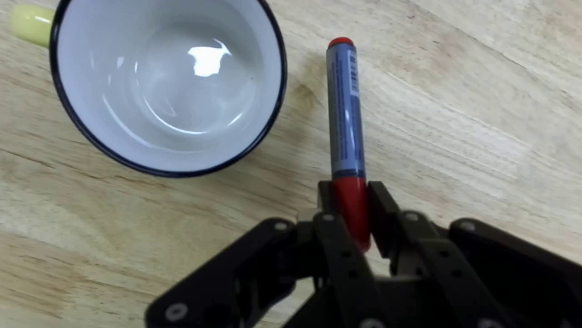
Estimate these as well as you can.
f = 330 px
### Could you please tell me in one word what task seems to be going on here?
Grasping

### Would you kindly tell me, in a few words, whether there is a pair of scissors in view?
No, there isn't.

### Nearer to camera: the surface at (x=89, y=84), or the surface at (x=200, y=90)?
The surface at (x=89, y=84)

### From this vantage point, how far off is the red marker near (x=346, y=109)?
7.2 in

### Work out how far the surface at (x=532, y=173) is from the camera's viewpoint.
11.2 in

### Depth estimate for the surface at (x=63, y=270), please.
9.1 in

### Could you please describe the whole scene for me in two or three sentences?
A black robotic gripper holds a marker with a grey-blue body and a red cap over a light wooden surface. To the left is an empty white mug with a dark rim and a yellow handle, seen from above.

